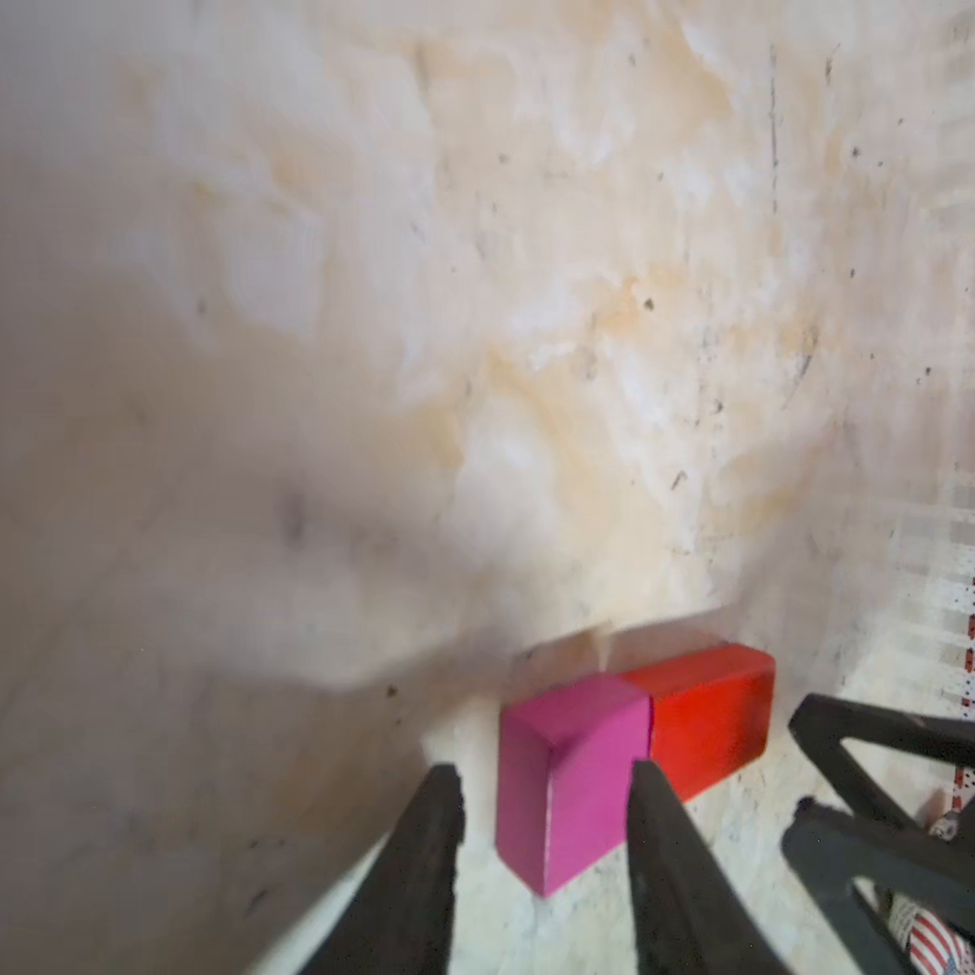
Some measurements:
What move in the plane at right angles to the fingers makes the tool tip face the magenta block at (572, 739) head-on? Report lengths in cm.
0.6 centimeters to the right, 0.0 centimeters up
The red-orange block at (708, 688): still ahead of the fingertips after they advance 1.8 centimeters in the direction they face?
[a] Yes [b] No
a
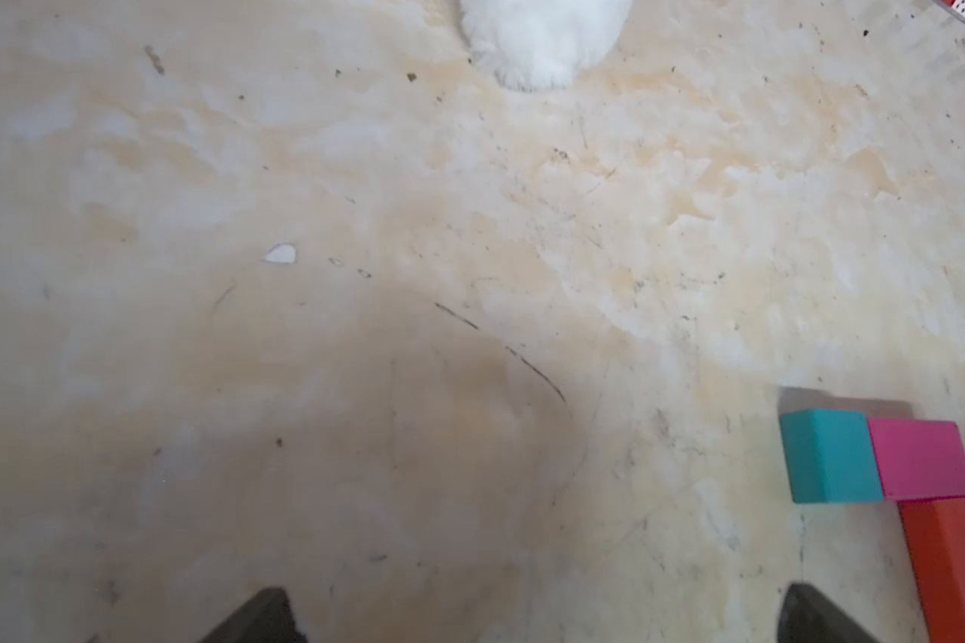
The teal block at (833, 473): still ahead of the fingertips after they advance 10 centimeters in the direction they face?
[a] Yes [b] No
b
